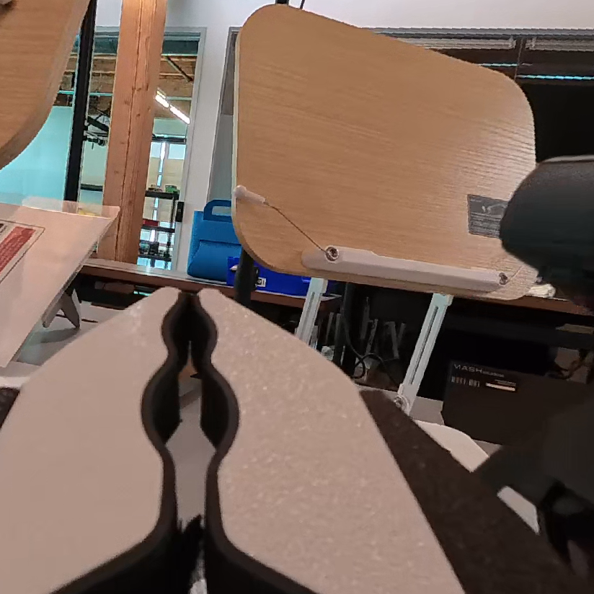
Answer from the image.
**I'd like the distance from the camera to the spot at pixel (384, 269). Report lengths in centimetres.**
51.5

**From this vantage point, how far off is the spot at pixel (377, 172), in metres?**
0.554

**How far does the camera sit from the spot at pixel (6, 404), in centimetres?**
8.4

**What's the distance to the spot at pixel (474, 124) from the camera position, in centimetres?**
63.4

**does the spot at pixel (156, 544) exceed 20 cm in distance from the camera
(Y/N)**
N

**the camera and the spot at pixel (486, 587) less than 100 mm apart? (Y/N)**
Y

